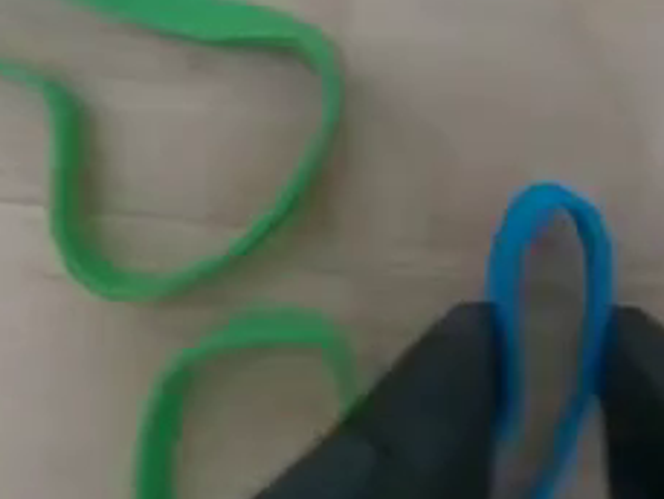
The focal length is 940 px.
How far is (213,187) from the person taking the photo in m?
0.111

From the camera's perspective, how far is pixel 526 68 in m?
0.104

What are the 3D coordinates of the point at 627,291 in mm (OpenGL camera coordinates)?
(34, -5, -106)

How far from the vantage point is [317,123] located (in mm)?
109

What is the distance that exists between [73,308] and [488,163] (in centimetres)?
5.2

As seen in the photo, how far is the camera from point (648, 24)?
10.2 cm

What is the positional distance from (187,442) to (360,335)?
2.4cm

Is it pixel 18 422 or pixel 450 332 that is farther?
pixel 18 422

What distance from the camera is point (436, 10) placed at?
0.345 ft

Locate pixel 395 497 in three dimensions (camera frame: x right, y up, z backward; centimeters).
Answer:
(0.4, -1.6, -6.4)

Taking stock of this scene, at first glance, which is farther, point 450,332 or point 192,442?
point 192,442

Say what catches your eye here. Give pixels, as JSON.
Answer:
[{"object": "blue band", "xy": [546, 306]}]

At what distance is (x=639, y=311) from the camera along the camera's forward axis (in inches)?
3.97

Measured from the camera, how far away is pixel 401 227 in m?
0.109

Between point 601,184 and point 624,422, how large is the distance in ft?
0.096

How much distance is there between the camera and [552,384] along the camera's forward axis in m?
0.109
